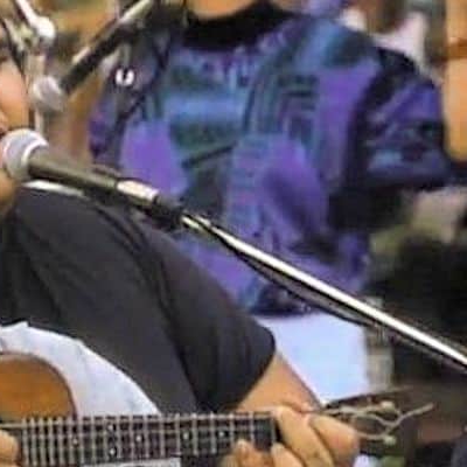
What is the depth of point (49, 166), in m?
4.599
